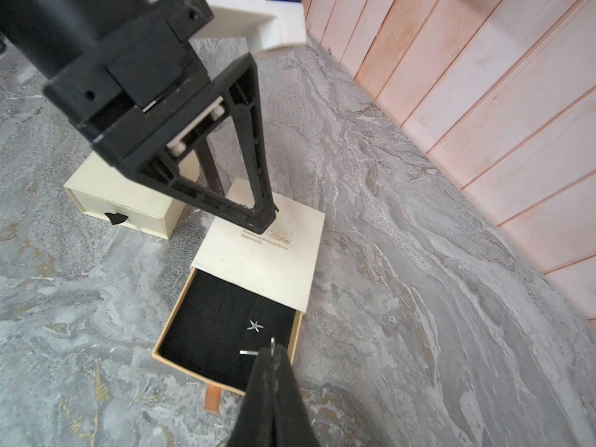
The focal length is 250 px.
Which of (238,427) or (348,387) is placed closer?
(238,427)

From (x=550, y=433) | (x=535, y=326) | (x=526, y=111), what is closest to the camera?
(x=550, y=433)

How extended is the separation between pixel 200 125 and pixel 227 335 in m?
0.135

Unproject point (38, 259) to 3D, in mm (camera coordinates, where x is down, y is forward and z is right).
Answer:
(26, 175, -202)

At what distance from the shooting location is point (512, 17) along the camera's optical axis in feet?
1.091

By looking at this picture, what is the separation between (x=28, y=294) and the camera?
0.163 metres

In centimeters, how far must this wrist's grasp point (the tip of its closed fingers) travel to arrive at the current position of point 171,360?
9.5

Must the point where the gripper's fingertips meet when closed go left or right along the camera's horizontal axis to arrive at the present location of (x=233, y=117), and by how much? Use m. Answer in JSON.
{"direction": "left", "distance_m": 0.019}

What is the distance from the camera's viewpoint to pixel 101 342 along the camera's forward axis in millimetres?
166

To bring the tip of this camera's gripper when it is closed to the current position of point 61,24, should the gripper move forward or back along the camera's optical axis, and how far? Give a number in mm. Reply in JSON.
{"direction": "back", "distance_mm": 24}

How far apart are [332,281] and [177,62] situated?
209 millimetres

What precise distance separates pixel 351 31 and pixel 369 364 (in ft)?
1.704

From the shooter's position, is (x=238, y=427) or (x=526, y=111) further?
(x=526, y=111)

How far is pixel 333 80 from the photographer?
1.500 feet

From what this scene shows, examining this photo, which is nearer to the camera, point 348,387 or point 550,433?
point 348,387

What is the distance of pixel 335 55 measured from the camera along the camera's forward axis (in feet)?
1.696

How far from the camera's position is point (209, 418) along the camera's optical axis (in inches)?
6.58

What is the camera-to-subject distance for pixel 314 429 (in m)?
0.185

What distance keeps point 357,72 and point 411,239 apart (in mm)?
344

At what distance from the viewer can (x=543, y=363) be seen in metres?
0.284

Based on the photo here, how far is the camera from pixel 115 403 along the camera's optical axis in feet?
0.504

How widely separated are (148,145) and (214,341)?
132 millimetres

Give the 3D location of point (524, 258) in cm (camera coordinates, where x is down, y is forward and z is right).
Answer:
(4.3, 36.3, 29.6)

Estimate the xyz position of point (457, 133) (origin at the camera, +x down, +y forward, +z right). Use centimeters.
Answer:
(-13.1, 41.3, 24.5)

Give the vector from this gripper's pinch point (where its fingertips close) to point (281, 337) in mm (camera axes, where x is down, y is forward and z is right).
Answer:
(29, 91, -5)

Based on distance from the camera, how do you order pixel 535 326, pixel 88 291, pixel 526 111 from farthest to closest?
pixel 526 111, pixel 535 326, pixel 88 291

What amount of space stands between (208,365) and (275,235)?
102mm
